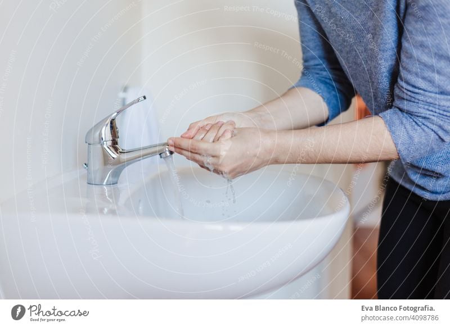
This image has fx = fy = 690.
- How long is the faucet spout @ <111, 151> physically?
- 14 centimetres.
- Estimate depth: the faucet spout @ <111, 151>.
- 117 centimetres.
